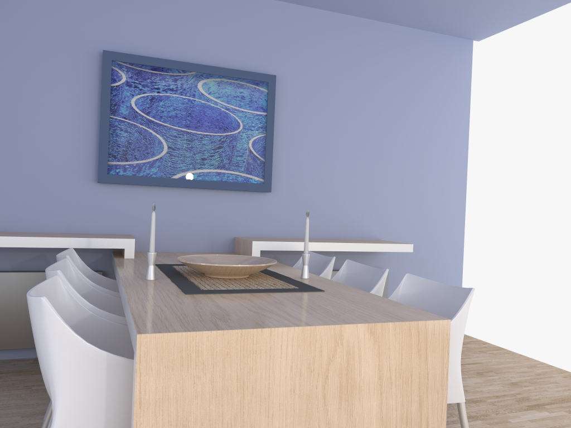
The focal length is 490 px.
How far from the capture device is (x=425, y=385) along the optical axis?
1614 mm

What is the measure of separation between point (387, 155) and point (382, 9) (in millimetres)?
1179

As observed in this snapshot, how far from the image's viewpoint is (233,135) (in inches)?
146

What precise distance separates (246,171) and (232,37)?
1.02 m

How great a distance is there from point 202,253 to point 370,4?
7.63 ft

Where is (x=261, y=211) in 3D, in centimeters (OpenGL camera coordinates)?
(-18, 2, -386)

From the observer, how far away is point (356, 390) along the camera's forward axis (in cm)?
152

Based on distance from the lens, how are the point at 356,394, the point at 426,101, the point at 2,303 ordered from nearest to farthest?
the point at 356,394
the point at 2,303
the point at 426,101

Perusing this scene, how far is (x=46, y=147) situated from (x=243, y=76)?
1468 mm

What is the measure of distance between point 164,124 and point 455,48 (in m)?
2.73

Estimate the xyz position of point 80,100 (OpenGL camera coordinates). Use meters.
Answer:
(-1.40, 0.78, -3.38)

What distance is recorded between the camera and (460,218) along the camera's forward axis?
4543mm

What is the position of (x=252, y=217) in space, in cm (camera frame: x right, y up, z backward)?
(-26, -3, -383)

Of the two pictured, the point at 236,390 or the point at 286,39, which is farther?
the point at 286,39

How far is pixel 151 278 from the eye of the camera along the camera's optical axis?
2.22 metres

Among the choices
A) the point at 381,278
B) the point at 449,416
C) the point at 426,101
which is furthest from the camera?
the point at 426,101

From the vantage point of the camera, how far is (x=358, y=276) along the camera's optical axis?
276cm

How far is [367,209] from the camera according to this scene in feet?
13.8

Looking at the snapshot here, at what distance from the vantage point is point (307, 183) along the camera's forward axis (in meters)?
3.99

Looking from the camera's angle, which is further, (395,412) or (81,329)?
(81,329)

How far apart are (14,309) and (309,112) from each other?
2547 mm

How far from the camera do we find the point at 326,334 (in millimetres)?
1481

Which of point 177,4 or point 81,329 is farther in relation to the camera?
point 177,4
